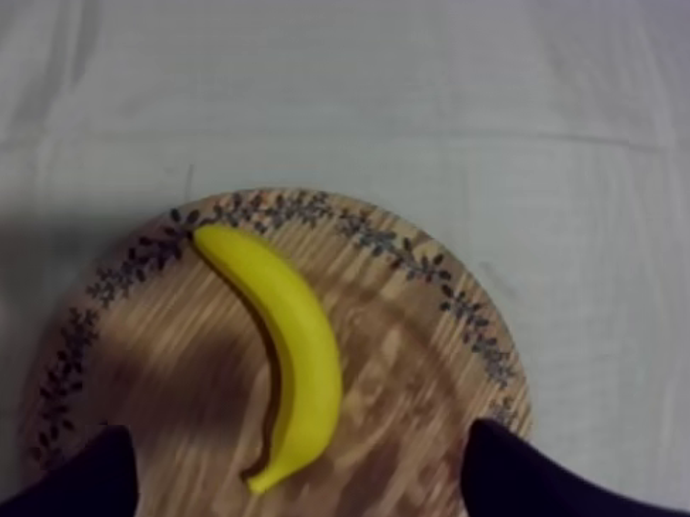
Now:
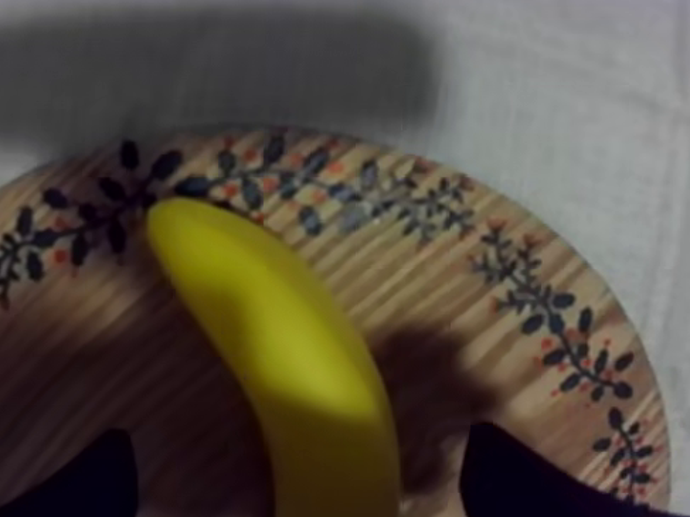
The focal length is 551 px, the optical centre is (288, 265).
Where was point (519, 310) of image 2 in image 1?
[368, 246]
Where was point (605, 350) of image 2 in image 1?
[424, 256]
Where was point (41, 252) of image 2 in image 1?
[143, 267]
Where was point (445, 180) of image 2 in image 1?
[315, 196]
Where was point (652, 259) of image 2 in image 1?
[446, 207]
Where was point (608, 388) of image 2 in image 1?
[435, 275]
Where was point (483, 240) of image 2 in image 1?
[340, 217]
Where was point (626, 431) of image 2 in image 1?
[458, 297]
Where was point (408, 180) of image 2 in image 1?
[298, 200]
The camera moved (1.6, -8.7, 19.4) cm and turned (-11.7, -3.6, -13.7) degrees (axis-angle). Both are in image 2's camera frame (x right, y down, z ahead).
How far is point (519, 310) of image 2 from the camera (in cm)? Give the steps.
In image 1: (368, 246)
Lens distortion: too large to triangulate
Depth by eye ~ 17.1 cm
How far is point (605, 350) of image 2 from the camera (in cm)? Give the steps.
In image 1: (424, 256)
Lens distortion: too large to triangulate
Depth by eye ~ 17.5 cm
